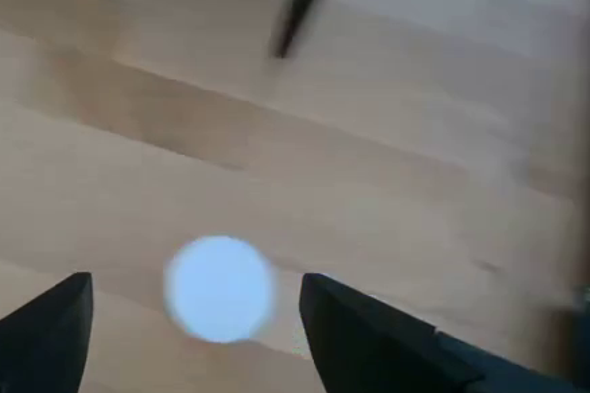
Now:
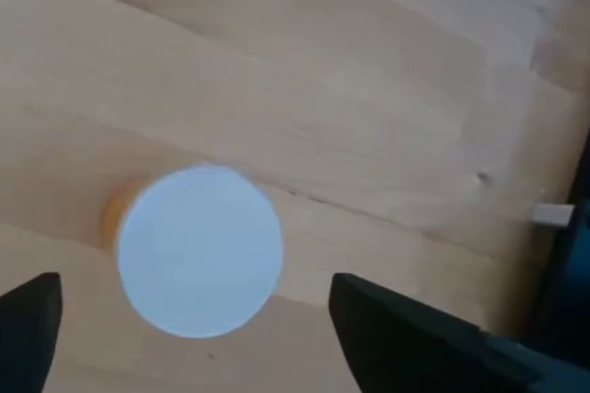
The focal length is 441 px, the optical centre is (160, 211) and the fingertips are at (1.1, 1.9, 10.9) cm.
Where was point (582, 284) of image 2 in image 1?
out of view
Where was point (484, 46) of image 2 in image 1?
[462, 167]
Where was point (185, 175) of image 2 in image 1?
[204, 244]
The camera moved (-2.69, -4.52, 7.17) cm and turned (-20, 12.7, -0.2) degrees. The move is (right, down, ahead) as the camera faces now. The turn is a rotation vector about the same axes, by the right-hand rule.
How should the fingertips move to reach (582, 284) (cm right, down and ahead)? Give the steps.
Match in image 1: out of view, so can't triangulate
Depth by eye ≈ 20.6 cm
Right of the camera ≈ 20.0 cm
Down from the camera ≈ 3.5 cm
From the fingertips = (right, down, depth) - fingertips = (20.0, 3.5, 20.6) - (1.1, 1.9, 10.9) = (18.9, 1.6, 9.7) cm
Would the fingertips close on that exact spot? no
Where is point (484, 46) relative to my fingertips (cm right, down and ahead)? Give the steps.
Match in image 1: (462, 167)
Lens distortion: small
With the camera's turn undone = (462, 167) rotated by (20, -12.7, 0.2) degrees = (356, 15)
Shift in x = 356 - 484 = -128 px
Pixels from centre = 356 - 160 = 196 px
Depth = (focal length · move right - pixels from centre · move ahead) / shift = (441 · (-2.69) - 196 · 7.17) / (-128) = (-1186.29 - 1405.32) / (-128) = -2591.61 / (-128) = 20.2 cm
Right of the camera ≈ 15.0 cm
Down from the camera ≈ -7.7 cm
From the fingertips = (right, down, depth) - fingertips = (15.0, -7.7, 20.2) - (1.1, 1.9, 10.9) = (13.9, -9.6, 9.3) cm
Would the fingertips close on that exact spot? no
